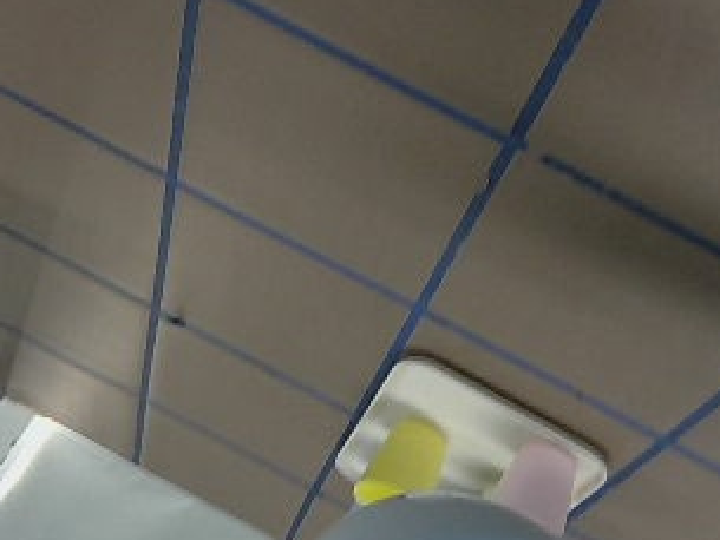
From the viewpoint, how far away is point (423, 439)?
1.07 m

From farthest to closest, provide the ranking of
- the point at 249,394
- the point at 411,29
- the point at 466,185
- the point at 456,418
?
the point at 249,394 > the point at 456,418 > the point at 466,185 > the point at 411,29

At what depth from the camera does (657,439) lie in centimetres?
93.3

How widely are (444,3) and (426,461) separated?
1.739 ft

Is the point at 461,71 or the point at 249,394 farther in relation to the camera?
the point at 249,394

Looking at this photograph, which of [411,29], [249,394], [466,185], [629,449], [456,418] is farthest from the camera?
[249,394]

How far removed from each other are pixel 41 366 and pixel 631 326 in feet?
2.79

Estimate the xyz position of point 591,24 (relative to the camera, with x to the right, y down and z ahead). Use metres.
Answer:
(0.132, -0.140, 0.628)

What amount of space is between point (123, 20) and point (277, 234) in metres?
0.23

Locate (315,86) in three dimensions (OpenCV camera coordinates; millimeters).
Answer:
(-31, -129, 771)

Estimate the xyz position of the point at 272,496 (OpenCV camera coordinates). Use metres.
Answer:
(-0.113, 0.294, 1.419)

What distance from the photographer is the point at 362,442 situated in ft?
3.82

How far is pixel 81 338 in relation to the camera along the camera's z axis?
128.1 cm

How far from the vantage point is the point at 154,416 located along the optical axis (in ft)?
4.52

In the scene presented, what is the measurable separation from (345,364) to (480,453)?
0.529 ft

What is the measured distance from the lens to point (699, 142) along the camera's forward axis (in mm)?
660

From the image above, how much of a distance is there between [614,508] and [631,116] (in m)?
0.51

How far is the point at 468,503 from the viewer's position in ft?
0.57

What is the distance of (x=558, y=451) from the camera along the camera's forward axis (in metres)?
1.00

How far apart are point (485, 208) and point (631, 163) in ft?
0.42

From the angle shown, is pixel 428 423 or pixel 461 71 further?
pixel 428 423

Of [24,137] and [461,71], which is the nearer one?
[461,71]

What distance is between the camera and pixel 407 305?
0.94m
